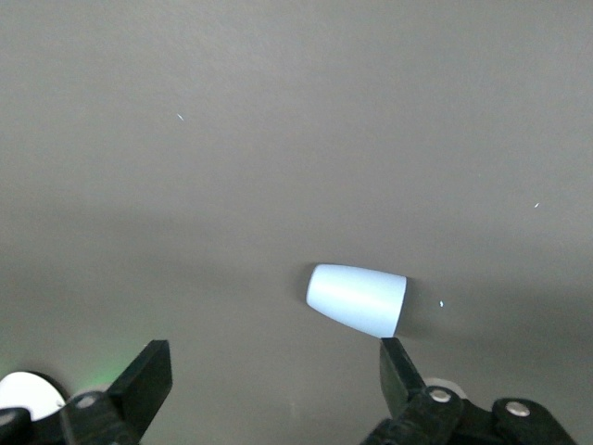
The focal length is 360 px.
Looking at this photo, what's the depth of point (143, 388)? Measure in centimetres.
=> 12.5 cm
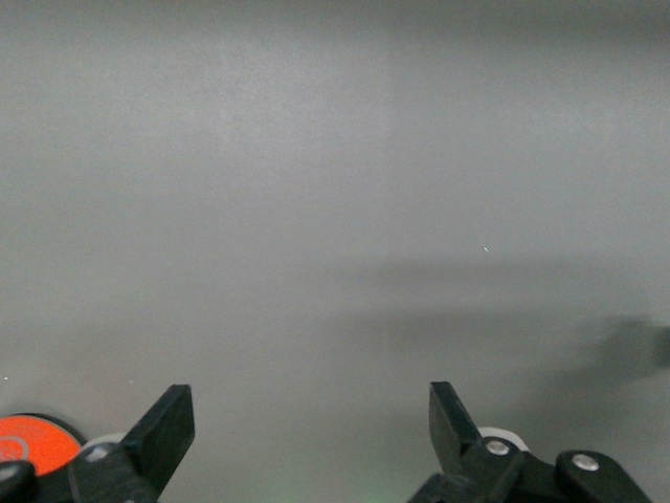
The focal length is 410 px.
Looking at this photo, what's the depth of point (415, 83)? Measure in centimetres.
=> 51.3 cm
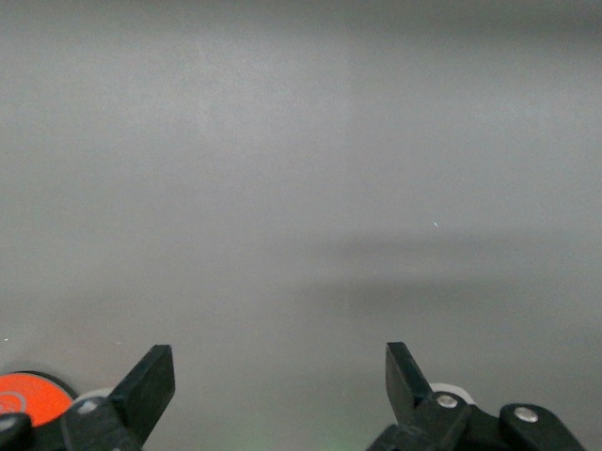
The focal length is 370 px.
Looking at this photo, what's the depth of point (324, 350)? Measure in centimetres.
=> 60.2 cm
